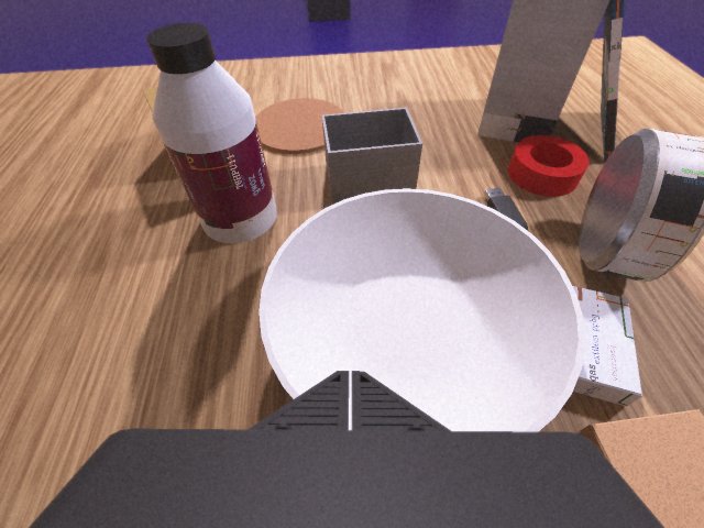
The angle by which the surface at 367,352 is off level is 0 deg.
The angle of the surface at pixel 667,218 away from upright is 34 deg.
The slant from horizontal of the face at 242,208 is 90 deg.
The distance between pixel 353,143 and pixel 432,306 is 15.7 centimetres.
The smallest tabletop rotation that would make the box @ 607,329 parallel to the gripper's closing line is 72 deg.
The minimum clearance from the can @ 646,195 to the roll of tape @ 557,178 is 2.1 centimetres.
